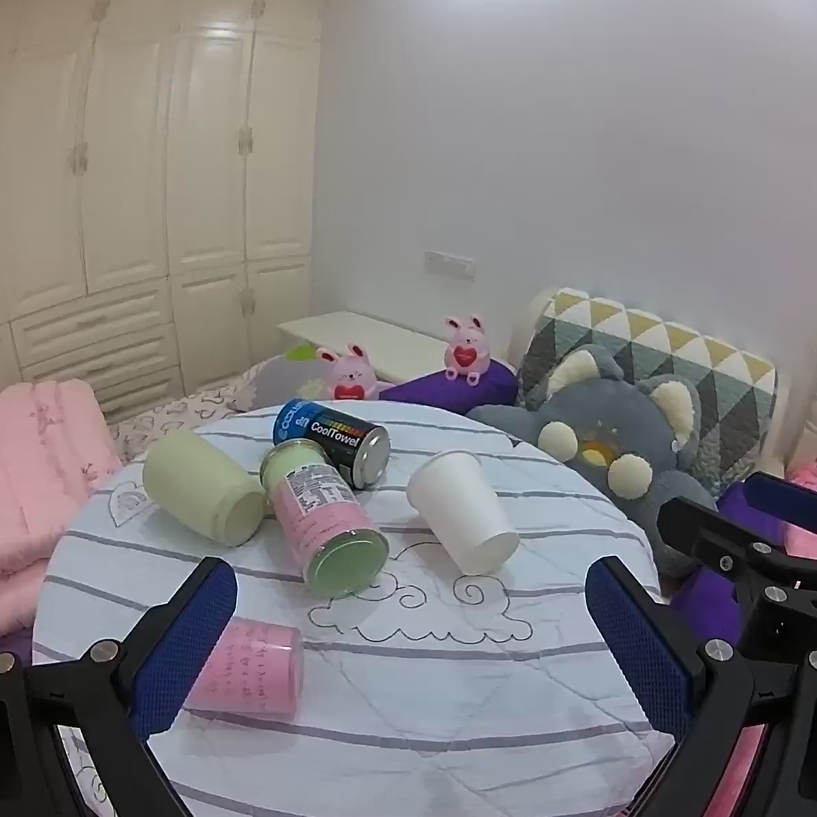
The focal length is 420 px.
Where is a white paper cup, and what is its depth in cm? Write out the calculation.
Location: (449, 490)
Endpoints: (428, 461), (505, 561)
Apparent size = sqrt((505 - 428)**2 + (561 - 461)**2) = 126 px
Actual size ~ 10.3 cm
Depth = focal length * actual size / apparent size = 420 * 10.3 / 126 = 34.3 cm
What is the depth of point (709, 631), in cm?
43.2
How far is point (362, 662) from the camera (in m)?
0.251
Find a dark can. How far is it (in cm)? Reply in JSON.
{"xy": [358, 447], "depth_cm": 38.8}
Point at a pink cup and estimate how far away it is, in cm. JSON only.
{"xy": [251, 672], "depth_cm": 19.1}
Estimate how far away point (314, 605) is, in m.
0.292
